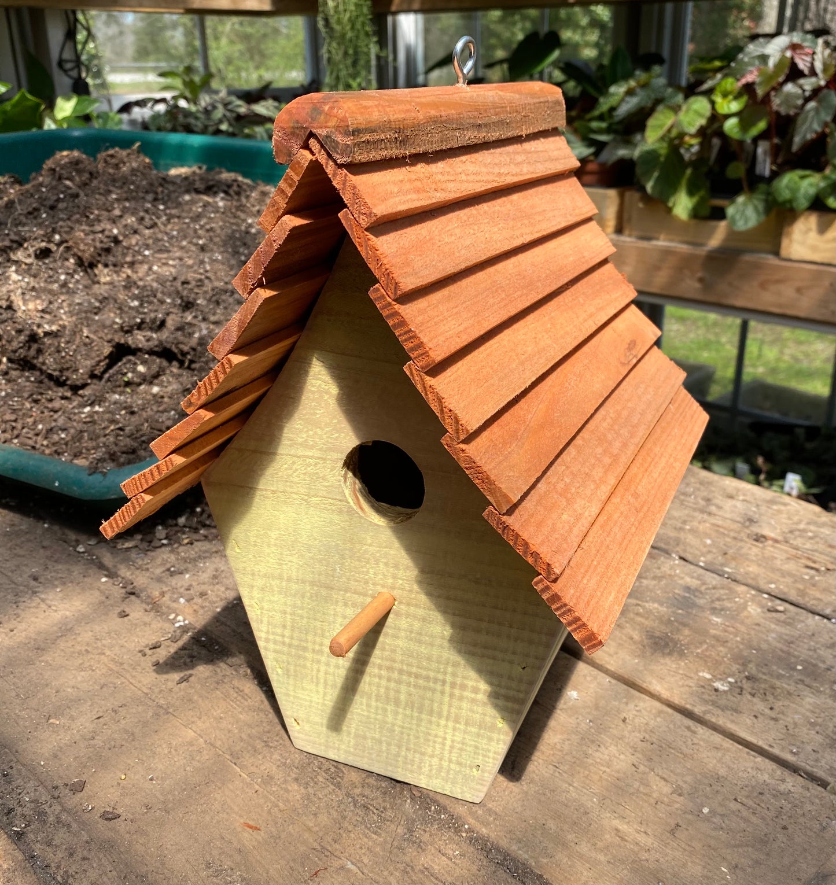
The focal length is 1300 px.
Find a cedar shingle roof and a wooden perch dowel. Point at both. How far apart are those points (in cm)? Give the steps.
Cedar shingle roof: pixel (470, 327), depth ~ 44.0 cm
Wooden perch dowel: pixel (360, 624), depth ~ 47.9 cm
Gap in the image plane ~ 11.3 cm
Depth gap = 47.9 - 44.0 = 3.9 cm
Distance = sqrt(gap in the image plane**2 + depth gap**2) = sqrt(11.3**2 + 3.9**2) = 12.0 cm
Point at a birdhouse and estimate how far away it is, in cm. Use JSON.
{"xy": [432, 438], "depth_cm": 47.5}
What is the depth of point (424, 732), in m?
0.516
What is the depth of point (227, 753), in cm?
52.8
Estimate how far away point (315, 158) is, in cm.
40.4
